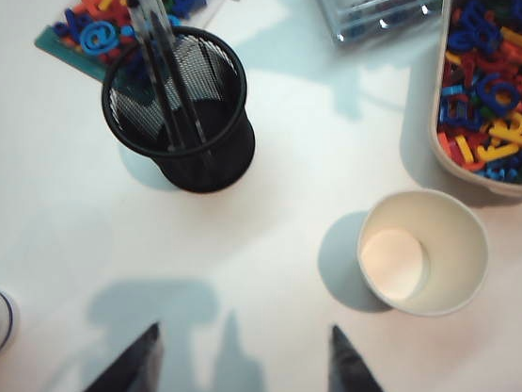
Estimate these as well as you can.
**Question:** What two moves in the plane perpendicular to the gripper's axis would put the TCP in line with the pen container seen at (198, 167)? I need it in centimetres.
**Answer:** 6.0 centimetres to the left, 7.8 centimetres down

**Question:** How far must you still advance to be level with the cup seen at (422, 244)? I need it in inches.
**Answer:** 7.6 inches

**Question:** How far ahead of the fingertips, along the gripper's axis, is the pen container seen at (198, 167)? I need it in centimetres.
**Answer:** 22.5 centimetres

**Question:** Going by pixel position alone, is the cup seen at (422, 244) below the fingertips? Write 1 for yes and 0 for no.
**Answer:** 0

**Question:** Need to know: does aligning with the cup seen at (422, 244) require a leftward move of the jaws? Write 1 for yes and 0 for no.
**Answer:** 0

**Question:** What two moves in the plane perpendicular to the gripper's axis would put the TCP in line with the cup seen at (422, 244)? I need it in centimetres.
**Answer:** 11.1 centimetres to the right, 12.7 centimetres down

